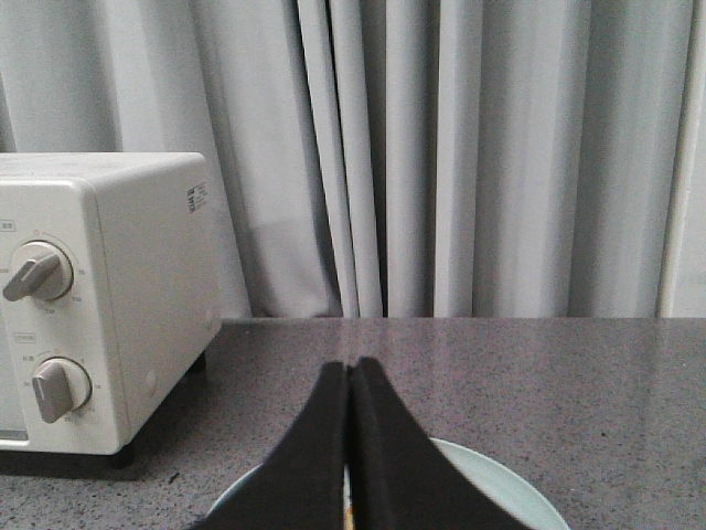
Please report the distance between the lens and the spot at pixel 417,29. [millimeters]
I'd estimate 576 mm.
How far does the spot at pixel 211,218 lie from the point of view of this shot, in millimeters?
It's about 501 mm away.
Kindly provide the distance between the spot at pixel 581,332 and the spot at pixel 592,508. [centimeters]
Somewhere around 27.9 cm.
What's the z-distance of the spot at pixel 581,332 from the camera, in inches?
It's 23.1 in away.
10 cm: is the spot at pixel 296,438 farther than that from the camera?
No
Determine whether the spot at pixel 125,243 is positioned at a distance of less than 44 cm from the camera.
Yes
